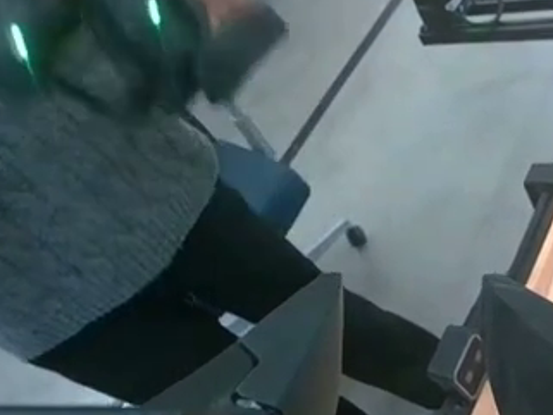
Checking the spot at x=386, y=267 against the spot at x=521, y=253, the one with less depth is the spot at x=521, y=253.
By my estimate, the spot at x=260, y=80 is 2848 mm from the camera.
Taking depth into account, the spot at x=521, y=253 and the spot at x=254, y=359 are 490 mm apart.
The distance from the camera to the spot at x=548, y=259 comes out to 481 mm.
The offset in depth of the spot at x=254, y=202 relative to the spot at x=254, y=359 is 1211 mm.
The spot at x=550, y=171 sits 524 mm from the camera.
Straight-line distance, the spot at x=386, y=267 to the spot at x=550, y=171: 1166 mm.
